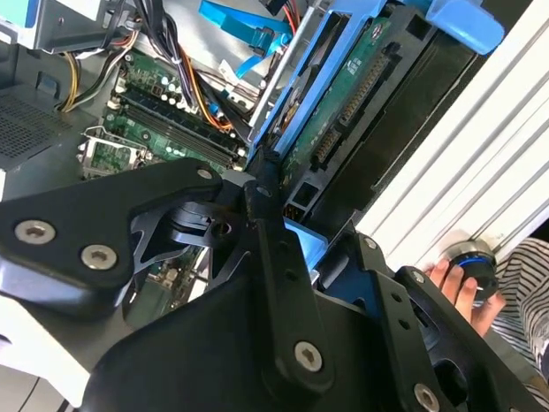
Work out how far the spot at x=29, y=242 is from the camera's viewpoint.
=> 65 mm
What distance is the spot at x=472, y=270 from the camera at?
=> 443 mm
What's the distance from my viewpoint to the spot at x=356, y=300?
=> 106 mm
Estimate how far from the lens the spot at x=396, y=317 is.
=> 88 mm
